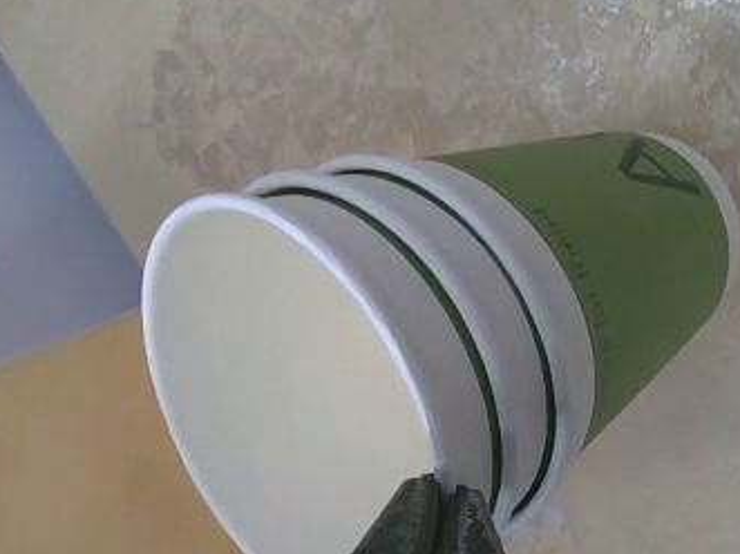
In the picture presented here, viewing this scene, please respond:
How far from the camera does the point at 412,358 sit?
0.14 m

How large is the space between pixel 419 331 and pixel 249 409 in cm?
6.5

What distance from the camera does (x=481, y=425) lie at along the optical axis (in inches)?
5.70

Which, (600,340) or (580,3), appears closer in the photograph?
(600,340)

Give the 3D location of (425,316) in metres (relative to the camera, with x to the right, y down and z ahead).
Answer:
(0.009, 0.006, 0.142)

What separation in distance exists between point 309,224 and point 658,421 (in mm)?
232

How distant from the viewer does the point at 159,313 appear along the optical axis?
182 millimetres

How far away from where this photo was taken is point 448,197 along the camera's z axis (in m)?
0.16

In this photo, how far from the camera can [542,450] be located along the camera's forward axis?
0.523 feet

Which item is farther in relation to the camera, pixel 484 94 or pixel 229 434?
pixel 484 94

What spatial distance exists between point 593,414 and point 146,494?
108mm

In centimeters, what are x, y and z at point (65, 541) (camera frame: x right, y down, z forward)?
(-6.6, 5.8, 19.5)

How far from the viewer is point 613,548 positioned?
0.36 m

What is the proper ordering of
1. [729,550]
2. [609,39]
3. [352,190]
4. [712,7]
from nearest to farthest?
[352,190] → [712,7] → [609,39] → [729,550]

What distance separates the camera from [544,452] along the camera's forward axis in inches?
6.35

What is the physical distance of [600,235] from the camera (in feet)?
0.59

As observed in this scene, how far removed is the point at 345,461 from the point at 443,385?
0.05 meters

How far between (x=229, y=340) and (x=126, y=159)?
326 millimetres

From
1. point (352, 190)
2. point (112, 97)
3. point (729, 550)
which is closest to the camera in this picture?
point (352, 190)

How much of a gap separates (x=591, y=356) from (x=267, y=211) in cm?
6.8

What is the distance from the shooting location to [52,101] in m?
0.51

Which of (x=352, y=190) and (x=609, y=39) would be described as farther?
(x=609, y=39)

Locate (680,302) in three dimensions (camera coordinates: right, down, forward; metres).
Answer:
(0.075, 0.006, 0.203)
